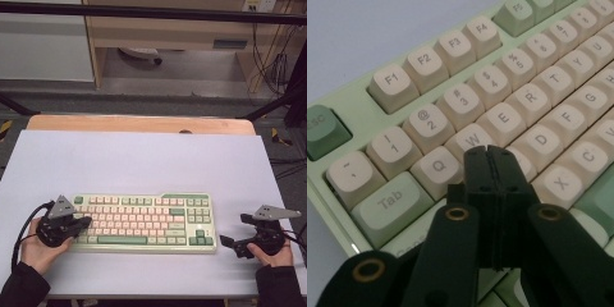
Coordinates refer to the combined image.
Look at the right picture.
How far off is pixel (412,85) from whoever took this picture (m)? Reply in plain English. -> Looking through the camera, pixel (412,85) is about 0.128 metres away.
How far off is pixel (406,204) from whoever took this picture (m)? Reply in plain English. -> Looking through the camera, pixel (406,204) is about 0.104 metres away.
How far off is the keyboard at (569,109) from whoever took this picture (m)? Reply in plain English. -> Looking through the camera, the keyboard at (569,109) is about 0.131 metres away.
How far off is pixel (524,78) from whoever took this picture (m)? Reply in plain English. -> Looking through the camera, pixel (524,78) is about 0.139 metres away.
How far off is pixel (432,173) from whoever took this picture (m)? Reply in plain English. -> Looking through the camera, pixel (432,173) is about 0.111 metres away.
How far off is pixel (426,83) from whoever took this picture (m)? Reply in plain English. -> Looking through the camera, pixel (426,83) is about 0.132 metres away.
